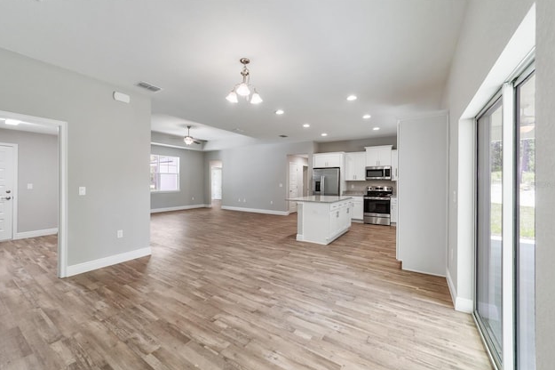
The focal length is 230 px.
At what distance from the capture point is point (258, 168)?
972 centimetres

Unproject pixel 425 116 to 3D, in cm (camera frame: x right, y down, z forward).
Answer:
(205, -94, 314)

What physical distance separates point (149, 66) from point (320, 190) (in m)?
6.35

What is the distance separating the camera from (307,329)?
6.74ft

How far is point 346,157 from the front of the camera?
7.97m

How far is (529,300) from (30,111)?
5038 mm

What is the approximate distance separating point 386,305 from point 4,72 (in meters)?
5.10

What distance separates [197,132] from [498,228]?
850cm

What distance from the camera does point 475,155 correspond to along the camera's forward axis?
2268 millimetres

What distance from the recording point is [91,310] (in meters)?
2.31

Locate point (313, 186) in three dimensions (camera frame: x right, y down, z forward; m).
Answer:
(1.33, 0.04, 8.28)

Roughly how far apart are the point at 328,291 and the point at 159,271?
2.42 m

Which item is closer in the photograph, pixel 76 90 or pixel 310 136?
pixel 76 90

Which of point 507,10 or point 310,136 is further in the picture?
point 310,136

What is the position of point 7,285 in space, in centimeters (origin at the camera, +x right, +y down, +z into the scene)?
(-341, 127, 281)

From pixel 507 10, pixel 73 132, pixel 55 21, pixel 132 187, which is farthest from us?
pixel 132 187

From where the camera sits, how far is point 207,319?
218cm

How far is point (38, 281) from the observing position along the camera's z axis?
116 inches

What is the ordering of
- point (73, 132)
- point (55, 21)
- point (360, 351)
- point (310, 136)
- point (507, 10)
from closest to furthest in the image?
point (507, 10) → point (360, 351) → point (55, 21) → point (73, 132) → point (310, 136)

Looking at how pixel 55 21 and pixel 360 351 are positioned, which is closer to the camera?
pixel 360 351

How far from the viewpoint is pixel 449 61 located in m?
2.83

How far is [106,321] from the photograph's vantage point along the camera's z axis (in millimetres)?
2135

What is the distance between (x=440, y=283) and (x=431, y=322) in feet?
3.40
